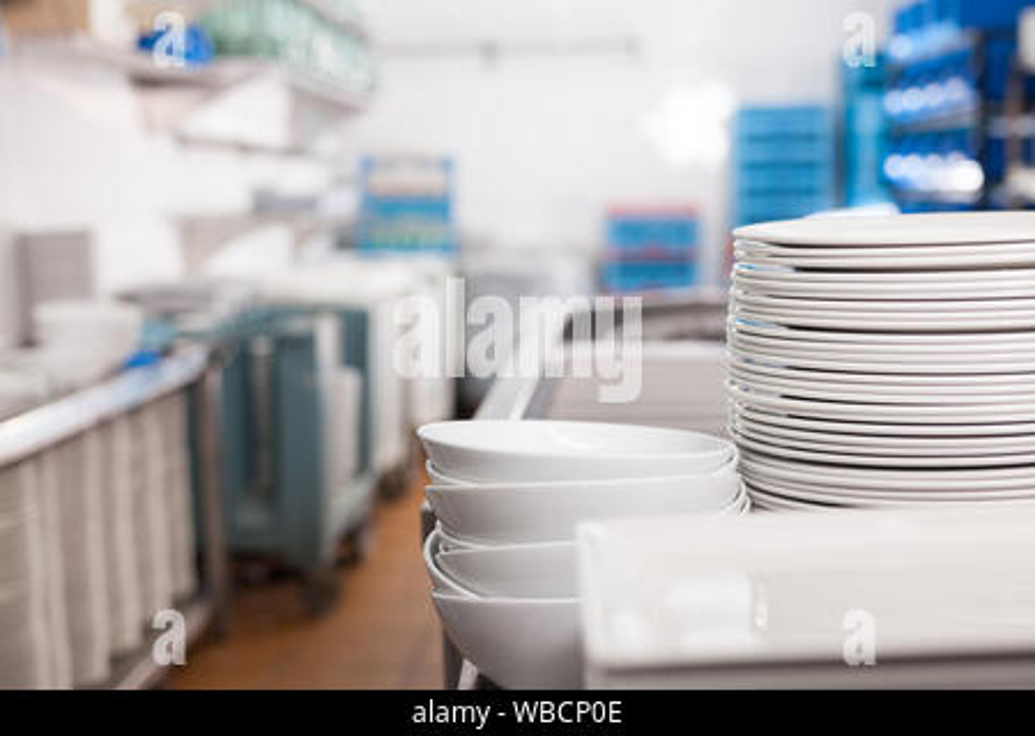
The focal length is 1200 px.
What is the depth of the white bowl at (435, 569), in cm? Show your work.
Endpoints: (432, 530), (472, 596)
True size ≈ 6.2 cm
Size in pixels = √((472 - 432)² + (596 - 530)²) = 77 px
Distance = focal length · true size / size in pixels = 1200 · 6.2 / 77 = 96.6 cm
